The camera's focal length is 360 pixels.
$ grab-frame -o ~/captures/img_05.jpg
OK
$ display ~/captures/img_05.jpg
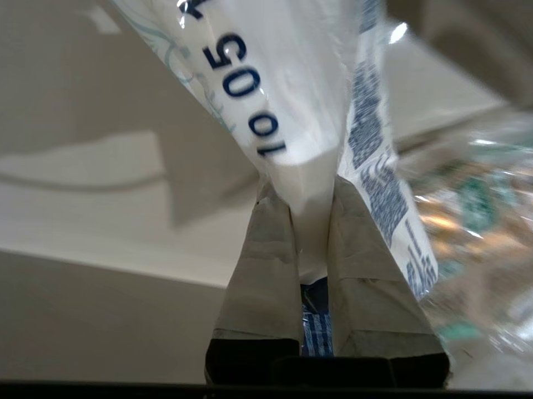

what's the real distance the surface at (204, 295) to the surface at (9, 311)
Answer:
~0.137 meters
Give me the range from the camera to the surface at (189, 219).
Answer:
~0.273 meters
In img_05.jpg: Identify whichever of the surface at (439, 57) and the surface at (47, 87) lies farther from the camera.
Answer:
the surface at (439, 57)
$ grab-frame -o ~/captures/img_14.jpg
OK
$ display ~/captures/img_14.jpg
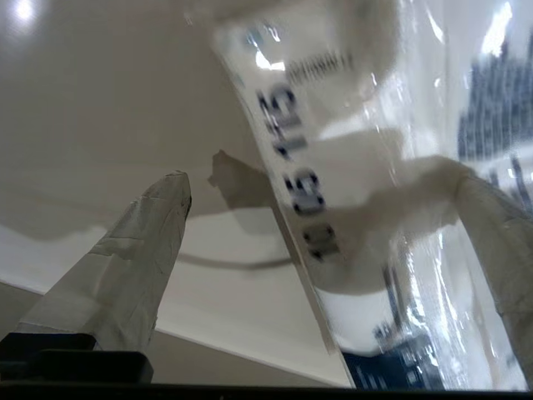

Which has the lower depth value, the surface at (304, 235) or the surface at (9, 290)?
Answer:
the surface at (304, 235)
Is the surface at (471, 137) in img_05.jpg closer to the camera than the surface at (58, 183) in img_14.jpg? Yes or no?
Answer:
no
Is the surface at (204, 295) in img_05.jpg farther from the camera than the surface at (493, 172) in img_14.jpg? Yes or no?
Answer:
yes
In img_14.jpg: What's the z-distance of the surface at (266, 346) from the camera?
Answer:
~0.230 meters
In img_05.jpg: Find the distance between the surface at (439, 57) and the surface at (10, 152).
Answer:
~0.284 meters
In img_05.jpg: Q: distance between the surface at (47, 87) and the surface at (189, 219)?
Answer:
~0.123 meters
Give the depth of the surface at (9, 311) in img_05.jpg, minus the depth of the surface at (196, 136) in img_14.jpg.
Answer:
0.093 meters
